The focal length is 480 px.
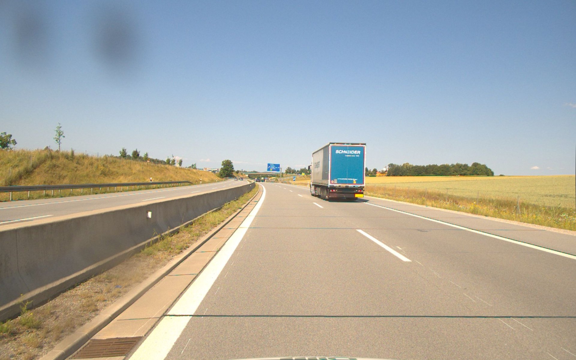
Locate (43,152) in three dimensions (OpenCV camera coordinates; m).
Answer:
(-25.27, -2.35, 49.07)

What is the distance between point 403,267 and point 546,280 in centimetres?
223

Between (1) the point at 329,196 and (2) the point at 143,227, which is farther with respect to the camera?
(1) the point at 329,196

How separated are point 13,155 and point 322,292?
48.7 metres

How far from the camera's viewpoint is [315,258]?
9.55 metres

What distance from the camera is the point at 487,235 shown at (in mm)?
13611

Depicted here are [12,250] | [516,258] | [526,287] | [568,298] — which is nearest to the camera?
[12,250]

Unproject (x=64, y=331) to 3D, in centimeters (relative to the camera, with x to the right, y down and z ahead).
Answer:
(-224, 144, 474)

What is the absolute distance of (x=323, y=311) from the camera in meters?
5.67

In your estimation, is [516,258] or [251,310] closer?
[251,310]

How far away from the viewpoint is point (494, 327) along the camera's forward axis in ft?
16.8

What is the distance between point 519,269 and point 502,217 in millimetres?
13384

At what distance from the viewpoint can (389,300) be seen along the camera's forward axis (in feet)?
20.5

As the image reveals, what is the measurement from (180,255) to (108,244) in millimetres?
1726

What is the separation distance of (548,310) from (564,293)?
1082 mm

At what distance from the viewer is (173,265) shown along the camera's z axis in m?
8.59

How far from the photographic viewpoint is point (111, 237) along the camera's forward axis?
8.39m

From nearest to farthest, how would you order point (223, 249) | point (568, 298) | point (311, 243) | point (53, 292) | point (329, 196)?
point (53, 292) < point (568, 298) < point (223, 249) < point (311, 243) < point (329, 196)

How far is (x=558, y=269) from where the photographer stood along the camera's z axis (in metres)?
8.45

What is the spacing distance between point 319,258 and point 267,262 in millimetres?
1146

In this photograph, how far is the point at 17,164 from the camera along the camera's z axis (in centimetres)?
4465

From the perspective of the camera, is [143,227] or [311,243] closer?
[143,227]

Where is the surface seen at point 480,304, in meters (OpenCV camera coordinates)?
(2.35, 1.53, 6.08)
